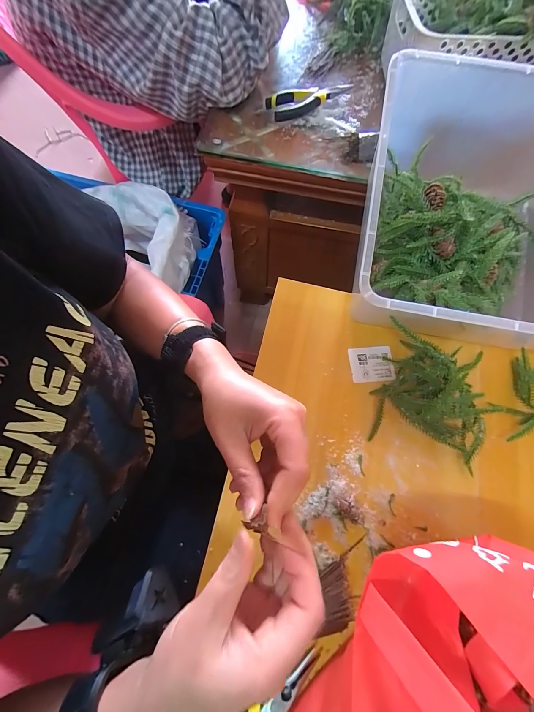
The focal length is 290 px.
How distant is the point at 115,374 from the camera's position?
230mm

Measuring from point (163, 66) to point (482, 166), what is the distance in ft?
1.659

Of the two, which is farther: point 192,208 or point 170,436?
point 192,208

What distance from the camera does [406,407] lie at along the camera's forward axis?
346 millimetres

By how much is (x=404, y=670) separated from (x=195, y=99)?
28.58 inches

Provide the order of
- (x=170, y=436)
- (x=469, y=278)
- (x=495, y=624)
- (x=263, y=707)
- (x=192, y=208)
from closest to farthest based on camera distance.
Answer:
(x=495, y=624) → (x=263, y=707) → (x=469, y=278) → (x=170, y=436) → (x=192, y=208)

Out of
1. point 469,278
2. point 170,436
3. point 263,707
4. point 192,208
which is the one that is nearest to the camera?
point 263,707

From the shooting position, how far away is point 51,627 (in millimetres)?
355

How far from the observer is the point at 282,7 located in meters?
0.459

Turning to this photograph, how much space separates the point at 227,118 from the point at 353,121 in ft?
0.710

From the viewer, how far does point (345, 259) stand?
66.2 centimetres

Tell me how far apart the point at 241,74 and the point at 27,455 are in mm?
596

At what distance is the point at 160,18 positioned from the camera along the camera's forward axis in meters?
0.409

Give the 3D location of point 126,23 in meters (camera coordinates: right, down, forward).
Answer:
(-0.200, -0.475, 0.417)

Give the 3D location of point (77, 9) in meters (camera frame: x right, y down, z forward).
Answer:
(-0.265, -0.482, 0.407)

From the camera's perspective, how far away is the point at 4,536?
173 millimetres

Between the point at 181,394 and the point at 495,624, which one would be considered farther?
the point at 181,394

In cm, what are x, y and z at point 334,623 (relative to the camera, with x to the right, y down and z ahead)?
(6.8, 26.9, 29.3)

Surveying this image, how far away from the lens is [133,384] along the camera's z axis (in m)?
0.251

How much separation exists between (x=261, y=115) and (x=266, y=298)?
509 mm

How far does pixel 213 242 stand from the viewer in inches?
27.74

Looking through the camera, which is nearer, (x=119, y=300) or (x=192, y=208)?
(x=119, y=300)

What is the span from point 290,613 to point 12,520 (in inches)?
6.79
